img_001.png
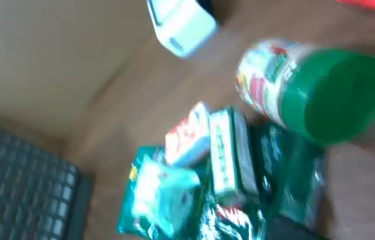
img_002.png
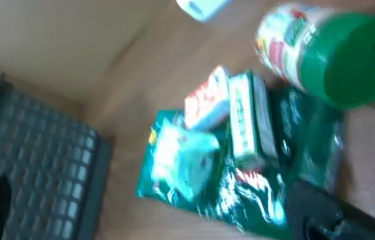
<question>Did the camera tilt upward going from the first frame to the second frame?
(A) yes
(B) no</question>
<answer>(B)</answer>
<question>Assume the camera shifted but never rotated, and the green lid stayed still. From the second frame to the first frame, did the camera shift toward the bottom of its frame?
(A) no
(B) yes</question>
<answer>(A)</answer>
